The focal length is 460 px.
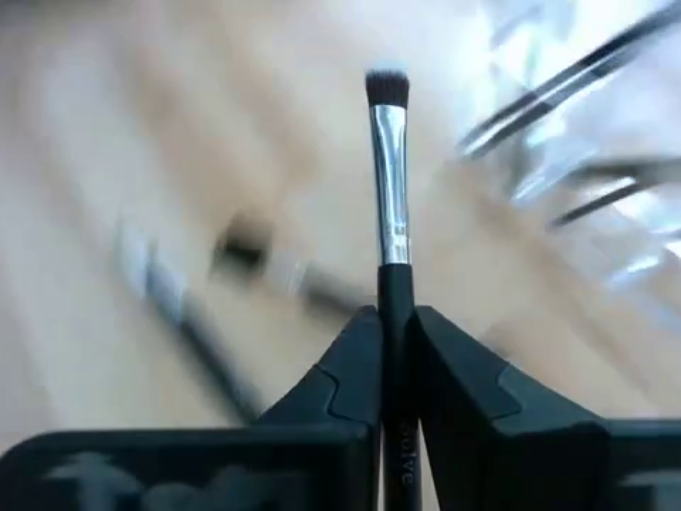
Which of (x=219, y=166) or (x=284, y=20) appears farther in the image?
(x=284, y=20)

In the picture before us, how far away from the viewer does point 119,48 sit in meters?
0.308

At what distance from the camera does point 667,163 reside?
0.269 meters

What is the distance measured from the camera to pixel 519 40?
323 millimetres

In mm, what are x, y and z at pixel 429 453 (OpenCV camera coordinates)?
(17, 38, 88)

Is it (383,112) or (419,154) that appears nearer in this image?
(383,112)

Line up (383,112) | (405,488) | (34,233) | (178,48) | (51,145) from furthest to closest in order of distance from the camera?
(178,48) > (51,145) > (34,233) > (383,112) > (405,488)

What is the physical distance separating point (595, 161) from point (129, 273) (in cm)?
26.6

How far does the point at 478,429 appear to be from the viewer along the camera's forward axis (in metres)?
0.063

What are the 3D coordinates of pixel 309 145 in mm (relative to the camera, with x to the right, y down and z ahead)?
(-17, -64, 269)

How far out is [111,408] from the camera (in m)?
0.194

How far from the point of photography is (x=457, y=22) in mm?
332

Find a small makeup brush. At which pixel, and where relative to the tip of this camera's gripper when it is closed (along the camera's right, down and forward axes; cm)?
(390, 186), offset (-0.4, -3.4, -0.5)

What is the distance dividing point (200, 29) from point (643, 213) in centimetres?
30.7

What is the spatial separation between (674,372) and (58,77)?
38.1cm

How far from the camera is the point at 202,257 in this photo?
0.756 ft

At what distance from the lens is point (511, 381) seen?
0.223 ft

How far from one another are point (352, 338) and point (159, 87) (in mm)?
264
